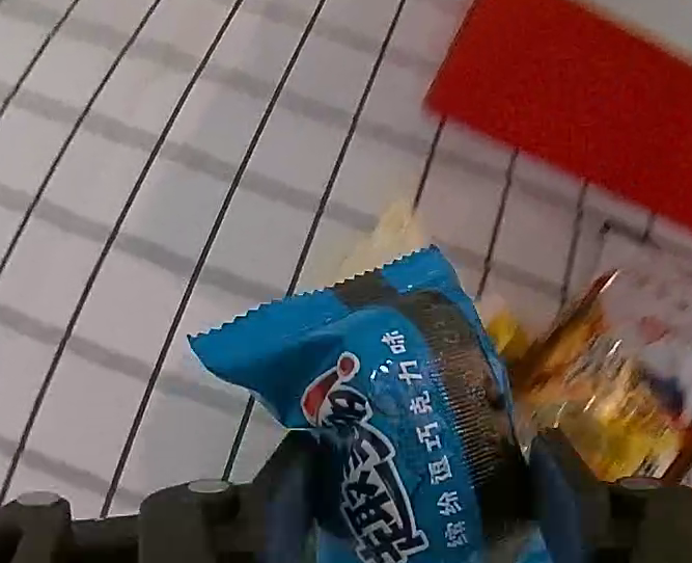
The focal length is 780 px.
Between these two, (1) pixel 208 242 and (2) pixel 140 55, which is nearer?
(1) pixel 208 242

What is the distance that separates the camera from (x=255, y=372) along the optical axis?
13.1 centimetres

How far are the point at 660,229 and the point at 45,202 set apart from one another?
292mm

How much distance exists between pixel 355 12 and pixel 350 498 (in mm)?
308

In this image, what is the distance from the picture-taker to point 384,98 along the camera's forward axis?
36.6cm

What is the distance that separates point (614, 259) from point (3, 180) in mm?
275

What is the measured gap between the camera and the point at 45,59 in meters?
0.338

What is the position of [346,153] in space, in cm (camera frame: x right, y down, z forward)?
(0.0, -5.8, 35.0)

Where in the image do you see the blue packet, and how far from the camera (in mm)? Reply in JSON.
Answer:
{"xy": [391, 403], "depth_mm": 129}

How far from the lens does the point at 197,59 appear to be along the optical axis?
354 millimetres

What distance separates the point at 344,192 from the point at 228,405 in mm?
108

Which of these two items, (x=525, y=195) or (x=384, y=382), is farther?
(x=525, y=195)

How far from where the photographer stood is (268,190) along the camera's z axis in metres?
0.335

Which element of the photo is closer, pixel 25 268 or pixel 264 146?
pixel 25 268

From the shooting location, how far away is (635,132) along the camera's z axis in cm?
31.7

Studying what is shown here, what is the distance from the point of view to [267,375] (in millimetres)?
132

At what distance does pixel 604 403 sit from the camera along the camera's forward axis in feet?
0.832

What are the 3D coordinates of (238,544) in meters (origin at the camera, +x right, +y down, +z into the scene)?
(-0.014, 0.033, 0.095)
